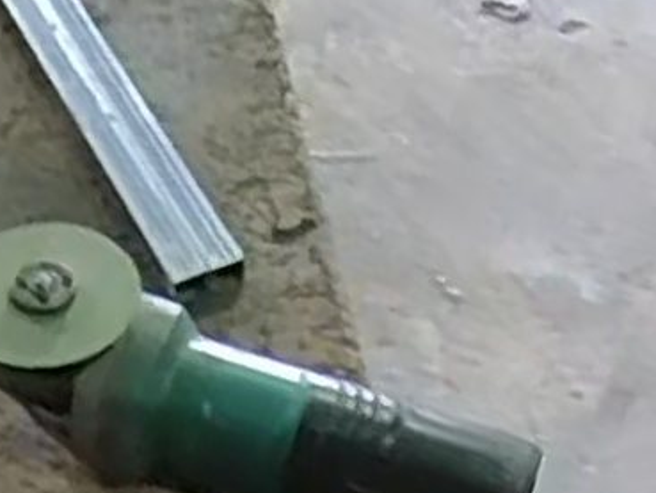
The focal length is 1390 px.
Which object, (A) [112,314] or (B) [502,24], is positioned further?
(B) [502,24]

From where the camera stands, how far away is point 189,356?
63.9 cm

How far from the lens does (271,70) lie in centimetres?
86.1

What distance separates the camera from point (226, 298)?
2.438 ft

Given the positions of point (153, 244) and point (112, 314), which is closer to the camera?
point (112, 314)

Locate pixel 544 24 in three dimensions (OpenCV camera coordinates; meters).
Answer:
(0.320, -0.328, 2.037)

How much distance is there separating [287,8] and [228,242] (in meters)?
1.418

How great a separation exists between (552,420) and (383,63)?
0.639 m

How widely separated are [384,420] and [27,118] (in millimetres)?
329

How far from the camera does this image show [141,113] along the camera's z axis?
32.12 inches

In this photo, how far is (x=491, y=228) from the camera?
1.745 meters

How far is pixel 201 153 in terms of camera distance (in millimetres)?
822

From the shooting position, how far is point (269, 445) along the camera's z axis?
24.30 inches

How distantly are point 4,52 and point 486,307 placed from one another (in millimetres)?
909

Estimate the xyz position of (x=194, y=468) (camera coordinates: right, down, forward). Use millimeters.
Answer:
(-61, 101, 632)

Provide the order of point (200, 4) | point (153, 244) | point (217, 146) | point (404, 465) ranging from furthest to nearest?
point (200, 4) → point (217, 146) → point (153, 244) → point (404, 465)

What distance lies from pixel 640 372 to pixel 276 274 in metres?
0.941

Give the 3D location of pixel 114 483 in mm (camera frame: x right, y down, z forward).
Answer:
(-101, 112, 661)

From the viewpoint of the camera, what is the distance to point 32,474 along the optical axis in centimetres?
66.5

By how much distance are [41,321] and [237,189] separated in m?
0.204

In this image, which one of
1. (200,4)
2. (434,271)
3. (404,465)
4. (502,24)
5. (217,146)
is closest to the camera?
(404,465)

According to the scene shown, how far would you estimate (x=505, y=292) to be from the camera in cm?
168.3
